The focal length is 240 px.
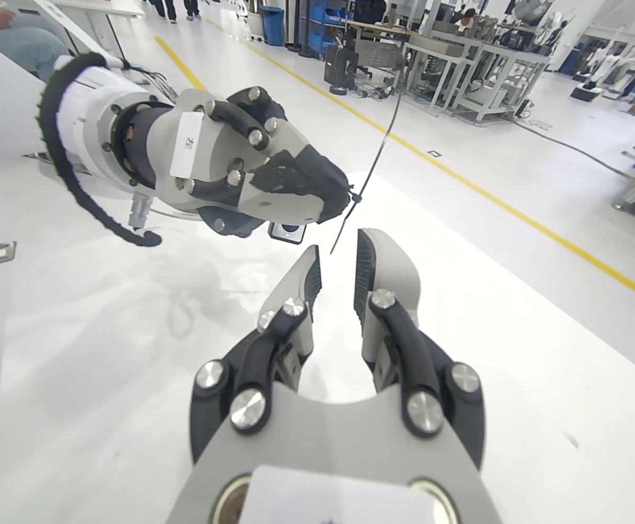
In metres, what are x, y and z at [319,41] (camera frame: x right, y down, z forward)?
(0.049, -3.947, 3.856)

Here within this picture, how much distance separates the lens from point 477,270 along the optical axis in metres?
0.383

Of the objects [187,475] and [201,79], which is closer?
[187,475]

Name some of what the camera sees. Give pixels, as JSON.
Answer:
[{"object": "thin black zip tie", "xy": [357, 198]}]

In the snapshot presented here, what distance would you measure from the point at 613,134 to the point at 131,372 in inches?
249.62

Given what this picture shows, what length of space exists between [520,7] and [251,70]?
3.357 m

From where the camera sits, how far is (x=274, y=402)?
64 mm

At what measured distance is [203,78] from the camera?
2.742 metres

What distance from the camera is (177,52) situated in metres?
3.192

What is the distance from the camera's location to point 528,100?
10.308ft

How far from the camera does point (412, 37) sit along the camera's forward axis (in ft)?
9.550

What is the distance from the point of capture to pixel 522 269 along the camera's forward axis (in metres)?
1.346

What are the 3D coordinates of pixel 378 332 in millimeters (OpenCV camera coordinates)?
(22, 24, 81)

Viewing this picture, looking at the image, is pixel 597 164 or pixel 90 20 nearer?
pixel 90 20

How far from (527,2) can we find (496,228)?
2785 millimetres

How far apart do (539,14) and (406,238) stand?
159.90 inches

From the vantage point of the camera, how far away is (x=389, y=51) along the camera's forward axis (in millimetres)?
3187
